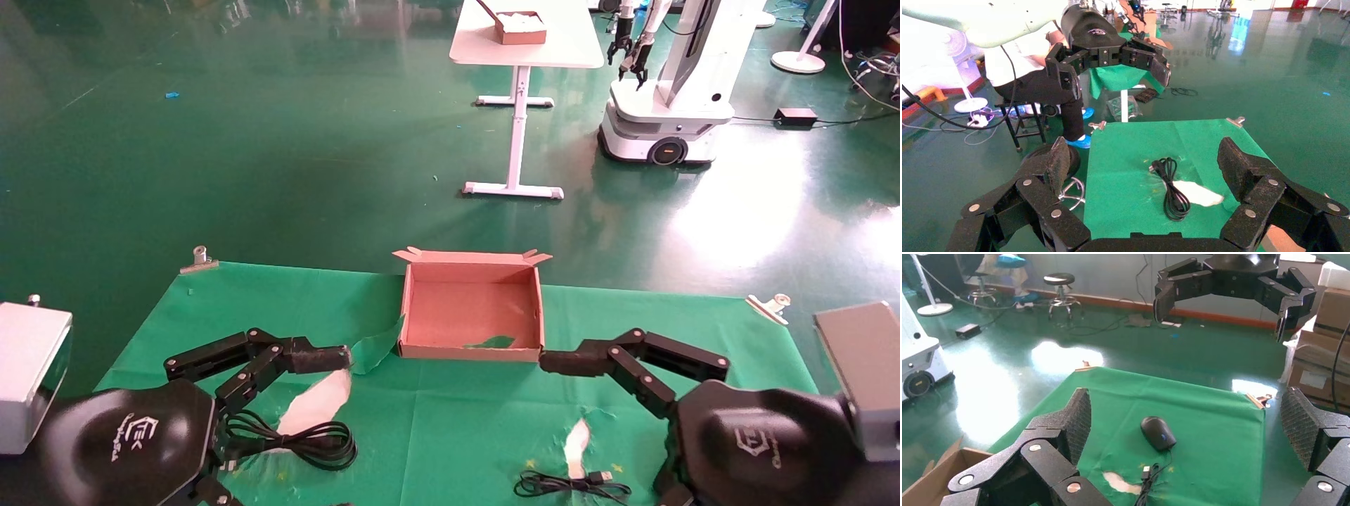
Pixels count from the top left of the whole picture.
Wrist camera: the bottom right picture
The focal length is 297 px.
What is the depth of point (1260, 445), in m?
0.706
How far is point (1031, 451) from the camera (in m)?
0.102
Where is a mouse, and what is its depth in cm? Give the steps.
Position in the image: (1158, 432)
Endpoints: (1147, 440), (1168, 426)
Size in the image = √((1168 - 1147)² + (440 - 426)²) = 25 px
Physical size ≈ 5.8 cm
Depth = focal length · physical size / size in the image = 297 · 5.8 / 25 = 68.9 cm
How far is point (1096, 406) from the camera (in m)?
0.801
